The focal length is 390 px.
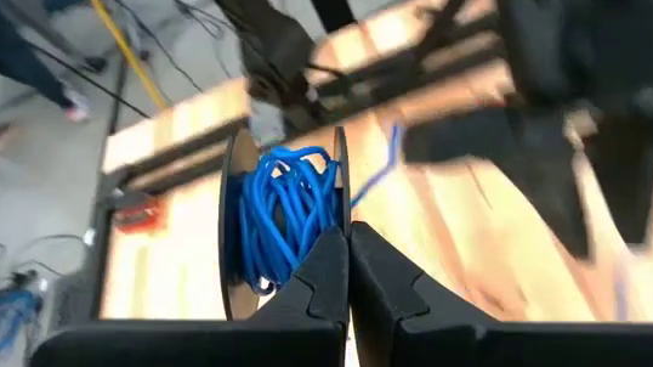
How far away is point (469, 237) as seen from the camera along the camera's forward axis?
421mm

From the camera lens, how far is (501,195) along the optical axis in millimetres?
429

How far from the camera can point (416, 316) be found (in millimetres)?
60

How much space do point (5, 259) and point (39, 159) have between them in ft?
2.037

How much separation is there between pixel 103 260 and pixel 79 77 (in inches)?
96.09

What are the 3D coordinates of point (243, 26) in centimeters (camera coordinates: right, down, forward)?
(-8.7, -16.3, 40.1)

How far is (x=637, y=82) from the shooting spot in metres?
0.178

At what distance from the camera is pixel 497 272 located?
0.396m

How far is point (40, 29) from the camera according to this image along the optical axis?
219.7cm

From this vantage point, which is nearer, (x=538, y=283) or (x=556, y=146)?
(x=556, y=146)

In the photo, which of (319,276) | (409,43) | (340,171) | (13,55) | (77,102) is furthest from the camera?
(77,102)

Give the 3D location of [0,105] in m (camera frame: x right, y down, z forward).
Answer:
(-2.397, -0.575, 2.764)

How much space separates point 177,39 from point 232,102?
196.4cm

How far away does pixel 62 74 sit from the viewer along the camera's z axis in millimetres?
2480

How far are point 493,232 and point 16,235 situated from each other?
96.41 inches

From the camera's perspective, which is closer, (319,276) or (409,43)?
(319,276)

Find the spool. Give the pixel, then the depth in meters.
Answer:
(279, 214), 0.119 meters

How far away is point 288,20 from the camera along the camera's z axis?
43.9 cm
